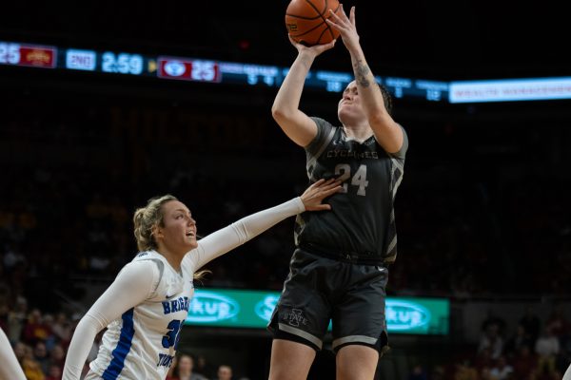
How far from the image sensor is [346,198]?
13.8 feet

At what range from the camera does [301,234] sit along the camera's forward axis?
4297 millimetres

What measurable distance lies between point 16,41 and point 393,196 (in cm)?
1293

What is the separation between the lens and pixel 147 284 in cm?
407

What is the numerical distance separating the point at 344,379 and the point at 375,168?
998mm

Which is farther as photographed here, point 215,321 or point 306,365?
point 215,321

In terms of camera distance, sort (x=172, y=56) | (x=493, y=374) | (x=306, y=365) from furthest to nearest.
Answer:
(x=172, y=56) > (x=493, y=374) > (x=306, y=365)

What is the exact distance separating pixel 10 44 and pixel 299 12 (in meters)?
12.6

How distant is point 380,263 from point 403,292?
437 inches

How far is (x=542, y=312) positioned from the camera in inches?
614

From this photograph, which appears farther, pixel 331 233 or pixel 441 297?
pixel 441 297

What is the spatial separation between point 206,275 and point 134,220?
1093 cm

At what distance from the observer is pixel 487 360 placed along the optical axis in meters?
14.1

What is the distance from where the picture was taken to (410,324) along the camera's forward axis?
14492mm

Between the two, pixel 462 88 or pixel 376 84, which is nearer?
pixel 376 84

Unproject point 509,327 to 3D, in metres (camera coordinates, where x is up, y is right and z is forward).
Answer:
(-2.41, 3.93, 15.66)

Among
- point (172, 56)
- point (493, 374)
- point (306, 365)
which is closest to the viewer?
point (306, 365)

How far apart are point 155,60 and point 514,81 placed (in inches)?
285

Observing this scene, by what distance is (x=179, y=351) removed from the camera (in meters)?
13.7

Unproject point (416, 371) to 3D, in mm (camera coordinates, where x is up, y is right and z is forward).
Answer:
(-2828, 2030, 13852)

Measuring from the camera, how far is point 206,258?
4613 mm

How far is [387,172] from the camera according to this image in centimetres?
427

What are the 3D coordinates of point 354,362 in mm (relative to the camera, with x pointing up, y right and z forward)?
(-772, 308, 3988)
